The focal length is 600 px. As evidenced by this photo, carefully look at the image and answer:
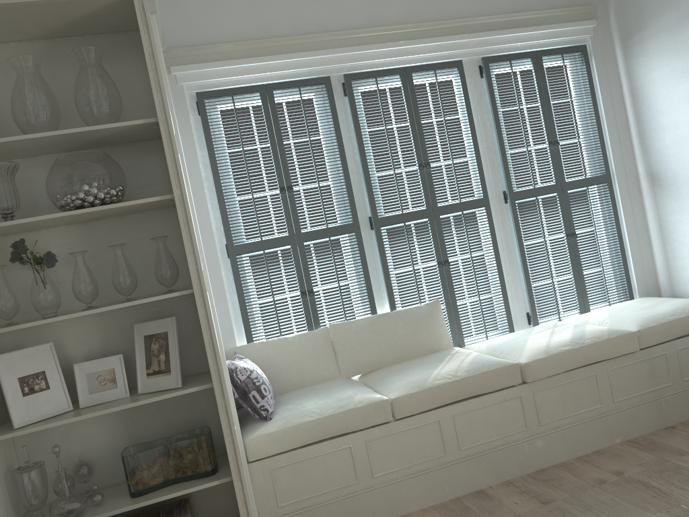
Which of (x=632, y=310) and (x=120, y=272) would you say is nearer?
(x=120, y=272)

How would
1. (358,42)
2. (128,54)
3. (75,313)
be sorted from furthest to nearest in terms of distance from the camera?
(358,42) → (128,54) → (75,313)

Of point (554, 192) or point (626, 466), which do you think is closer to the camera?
point (626, 466)

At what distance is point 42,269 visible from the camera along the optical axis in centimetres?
252

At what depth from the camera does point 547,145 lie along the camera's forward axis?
4.29m

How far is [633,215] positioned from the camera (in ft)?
14.7

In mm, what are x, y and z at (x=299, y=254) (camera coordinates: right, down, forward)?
(-289, -28, 3801)

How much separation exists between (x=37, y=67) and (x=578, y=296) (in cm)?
365

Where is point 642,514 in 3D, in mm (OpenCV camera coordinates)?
(1338, 1148, 2675)

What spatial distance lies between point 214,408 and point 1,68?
182 centimetres

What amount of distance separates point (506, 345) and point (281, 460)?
5.22 feet

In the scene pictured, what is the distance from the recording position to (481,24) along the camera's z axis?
4.18m

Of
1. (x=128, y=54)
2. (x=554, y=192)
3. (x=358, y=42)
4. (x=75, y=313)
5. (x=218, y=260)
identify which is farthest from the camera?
(x=554, y=192)

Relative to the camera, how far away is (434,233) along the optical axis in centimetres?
403

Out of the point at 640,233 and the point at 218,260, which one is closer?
the point at 218,260

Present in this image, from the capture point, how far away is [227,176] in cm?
375

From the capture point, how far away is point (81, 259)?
8.40 ft

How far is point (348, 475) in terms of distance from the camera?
10.1 ft

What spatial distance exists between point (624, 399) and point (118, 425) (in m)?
2.79

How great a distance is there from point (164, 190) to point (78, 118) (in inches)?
19.5

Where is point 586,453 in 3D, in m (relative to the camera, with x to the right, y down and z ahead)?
(1.39, 1.12, 3.42)

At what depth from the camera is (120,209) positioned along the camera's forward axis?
8.30ft

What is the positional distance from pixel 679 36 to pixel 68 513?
4.38 m
